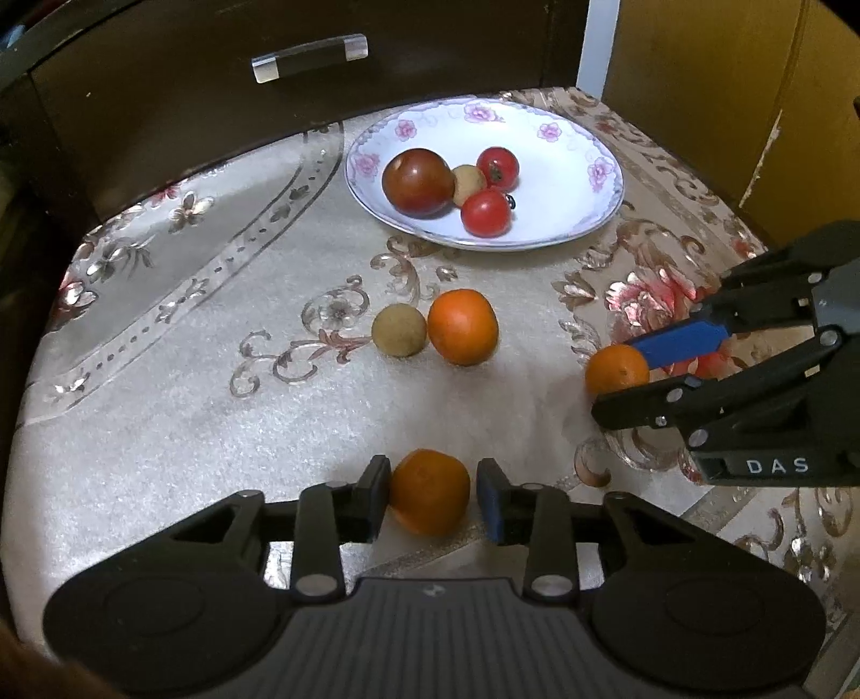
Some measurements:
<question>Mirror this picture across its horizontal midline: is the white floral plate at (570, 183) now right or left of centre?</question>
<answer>right</answer>
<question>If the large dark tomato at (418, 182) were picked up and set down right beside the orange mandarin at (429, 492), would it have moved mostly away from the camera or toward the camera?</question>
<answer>toward the camera</answer>
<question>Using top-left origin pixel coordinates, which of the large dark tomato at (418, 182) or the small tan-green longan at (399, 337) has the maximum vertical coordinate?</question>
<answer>the small tan-green longan</answer>
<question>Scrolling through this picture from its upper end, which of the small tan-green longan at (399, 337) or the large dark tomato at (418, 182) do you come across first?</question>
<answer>the large dark tomato</answer>
